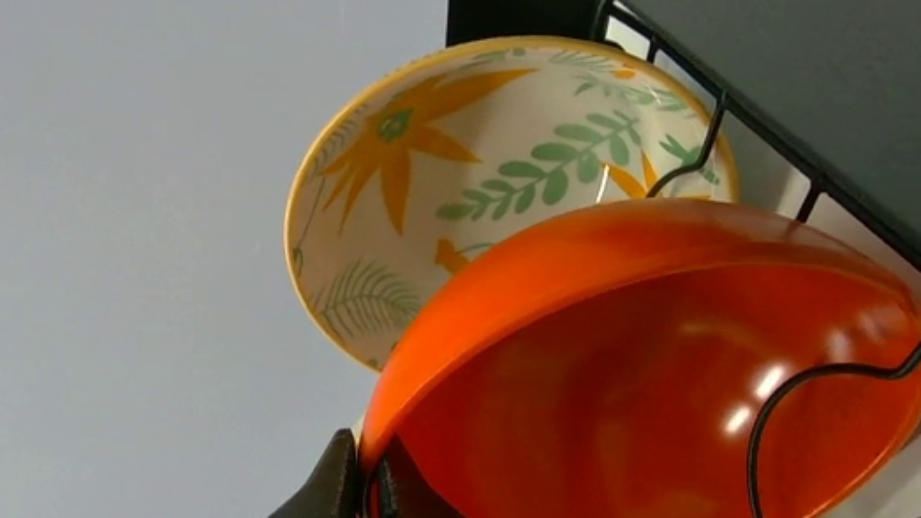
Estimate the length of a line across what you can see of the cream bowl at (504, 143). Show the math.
Real span: about 9.9 cm
Opposite edges: (293, 281), (633, 57)
Span in the image = sqrt((633 - 293)^2 + (281 - 57)^2) = 407 px
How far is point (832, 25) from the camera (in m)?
0.09
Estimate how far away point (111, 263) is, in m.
0.34
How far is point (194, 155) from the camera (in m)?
0.30
